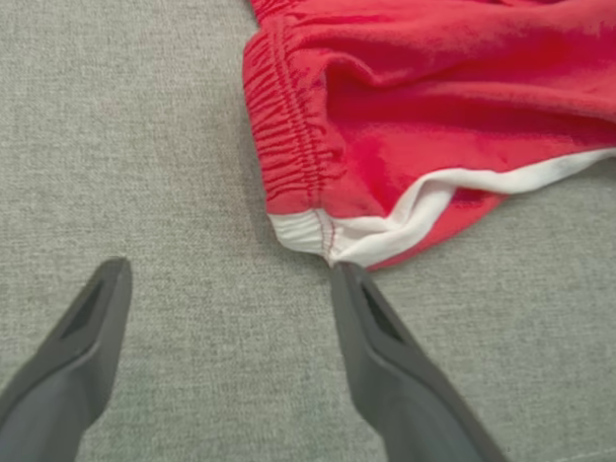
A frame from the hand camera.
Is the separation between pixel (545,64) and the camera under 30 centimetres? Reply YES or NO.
YES.
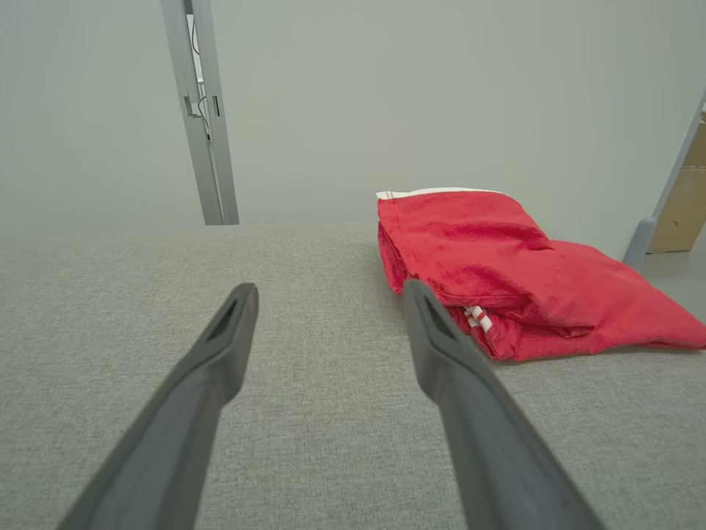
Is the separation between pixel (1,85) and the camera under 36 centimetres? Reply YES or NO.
NO.
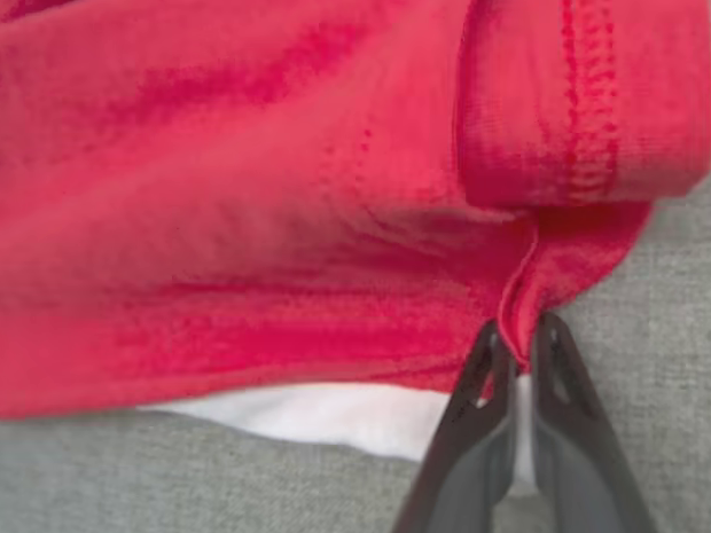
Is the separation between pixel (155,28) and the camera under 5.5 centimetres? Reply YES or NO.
NO.
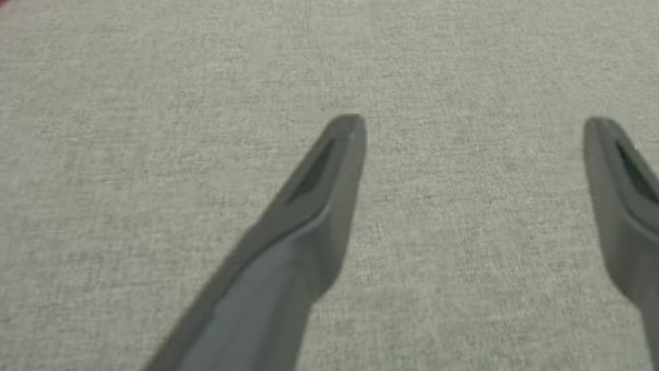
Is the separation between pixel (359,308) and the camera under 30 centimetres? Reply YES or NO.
YES.
